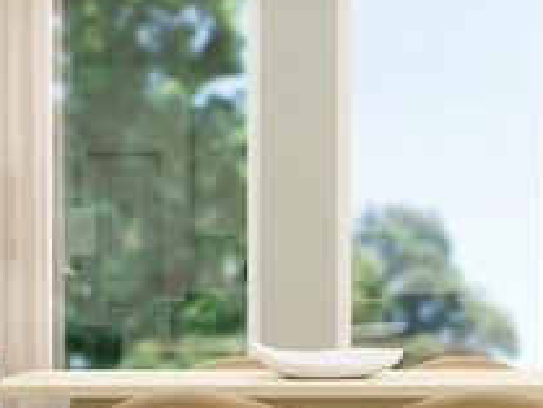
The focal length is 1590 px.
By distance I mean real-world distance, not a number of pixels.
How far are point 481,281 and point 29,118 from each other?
2066 millimetres

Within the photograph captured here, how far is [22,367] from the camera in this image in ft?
22.5

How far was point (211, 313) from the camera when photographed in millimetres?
6992

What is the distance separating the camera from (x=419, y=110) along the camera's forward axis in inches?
277

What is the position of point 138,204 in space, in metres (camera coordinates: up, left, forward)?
(0.00, 0.57, 7.07)

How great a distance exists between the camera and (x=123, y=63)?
7079 millimetres

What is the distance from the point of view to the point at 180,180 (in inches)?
277

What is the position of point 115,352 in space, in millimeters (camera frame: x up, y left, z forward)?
(-648, 676, 7058)

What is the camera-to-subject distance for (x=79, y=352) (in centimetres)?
706

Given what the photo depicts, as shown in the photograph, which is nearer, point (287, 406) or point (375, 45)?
point (287, 406)

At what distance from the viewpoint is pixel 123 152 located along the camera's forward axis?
708 centimetres

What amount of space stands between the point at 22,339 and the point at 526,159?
230 centimetres

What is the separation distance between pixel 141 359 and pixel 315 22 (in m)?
1.65

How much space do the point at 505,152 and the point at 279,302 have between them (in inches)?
47.3

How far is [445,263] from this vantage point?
22.9ft

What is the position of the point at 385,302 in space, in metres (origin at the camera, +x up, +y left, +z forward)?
(-0.43, -0.50, 6.97)

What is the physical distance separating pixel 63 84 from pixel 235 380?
231 cm

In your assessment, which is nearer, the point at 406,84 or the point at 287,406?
the point at 287,406

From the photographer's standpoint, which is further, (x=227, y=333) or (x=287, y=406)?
(x=227, y=333)

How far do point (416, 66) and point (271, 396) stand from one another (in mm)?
2527

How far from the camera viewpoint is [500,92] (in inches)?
277
